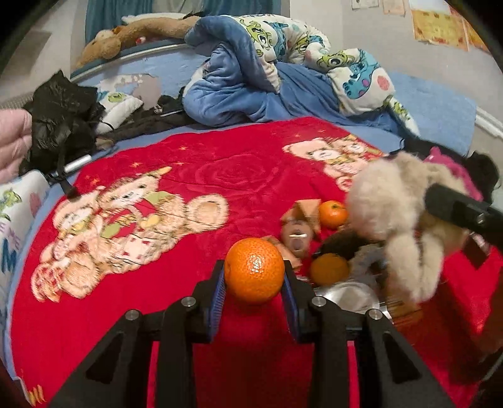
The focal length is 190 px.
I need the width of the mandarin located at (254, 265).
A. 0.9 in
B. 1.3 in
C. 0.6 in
B
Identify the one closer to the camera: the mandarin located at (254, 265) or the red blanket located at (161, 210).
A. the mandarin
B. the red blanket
A
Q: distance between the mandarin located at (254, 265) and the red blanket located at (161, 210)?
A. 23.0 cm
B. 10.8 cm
A
